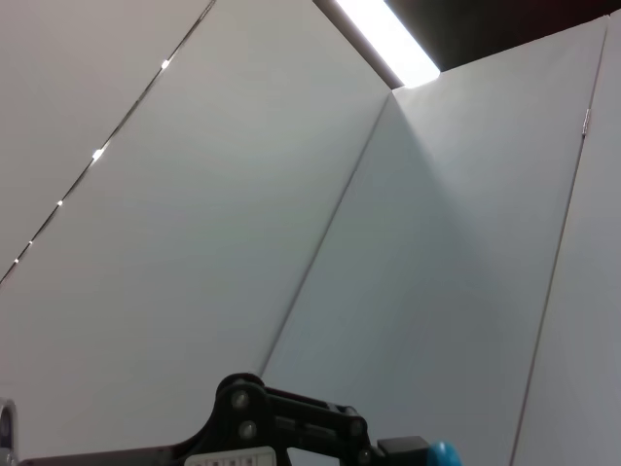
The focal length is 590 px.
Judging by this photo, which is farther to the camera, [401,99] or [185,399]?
[401,99]

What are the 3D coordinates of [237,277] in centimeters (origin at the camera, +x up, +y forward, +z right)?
(-6.5, 85.0, -10.5)

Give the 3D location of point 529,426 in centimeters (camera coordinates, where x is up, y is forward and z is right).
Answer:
(-17.6, 53.6, 19.9)

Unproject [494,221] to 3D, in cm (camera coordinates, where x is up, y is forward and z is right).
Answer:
(1.4, 71.0, 22.2)

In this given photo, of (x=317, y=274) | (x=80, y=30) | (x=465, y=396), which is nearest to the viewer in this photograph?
(x=465, y=396)

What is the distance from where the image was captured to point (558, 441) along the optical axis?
510 millimetres

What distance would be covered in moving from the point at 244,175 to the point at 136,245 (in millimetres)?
197

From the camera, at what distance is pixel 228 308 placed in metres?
0.834

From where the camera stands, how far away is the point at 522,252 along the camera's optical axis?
654mm

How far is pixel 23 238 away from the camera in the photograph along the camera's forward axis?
67.8 centimetres

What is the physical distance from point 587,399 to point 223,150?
57.4 cm

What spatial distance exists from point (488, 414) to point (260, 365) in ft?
1.224

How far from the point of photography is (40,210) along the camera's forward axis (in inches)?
27.56

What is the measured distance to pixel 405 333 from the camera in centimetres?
71.1

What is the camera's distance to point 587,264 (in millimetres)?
587

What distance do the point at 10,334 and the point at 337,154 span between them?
558 mm

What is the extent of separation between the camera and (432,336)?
0.677m

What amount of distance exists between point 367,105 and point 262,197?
0.951 feet

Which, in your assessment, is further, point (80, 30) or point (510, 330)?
point (80, 30)

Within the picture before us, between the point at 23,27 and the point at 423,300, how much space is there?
1.914 feet

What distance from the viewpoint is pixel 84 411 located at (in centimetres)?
69.3

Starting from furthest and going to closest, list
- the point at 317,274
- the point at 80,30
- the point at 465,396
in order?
the point at 317,274, the point at 80,30, the point at 465,396
